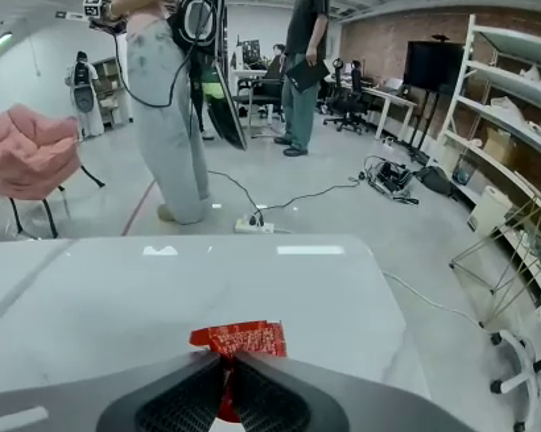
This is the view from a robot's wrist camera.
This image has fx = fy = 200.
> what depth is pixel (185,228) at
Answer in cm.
Pixel (185,228) is at a depth of 99.3 cm.
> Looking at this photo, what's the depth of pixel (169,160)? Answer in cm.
Pixel (169,160) sits 79.4 cm from the camera.
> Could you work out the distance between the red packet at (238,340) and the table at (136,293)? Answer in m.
The estimated distance from the table at (136,293) to the red packet at (238,340) is 0.238 m.
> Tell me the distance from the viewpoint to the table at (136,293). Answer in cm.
The depth of the table at (136,293) is 24.2 cm.
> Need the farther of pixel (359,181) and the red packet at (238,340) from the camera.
Of pixel (359,181) and the red packet at (238,340), the camera is farther from pixel (359,181).
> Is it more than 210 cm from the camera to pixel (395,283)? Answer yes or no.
No.
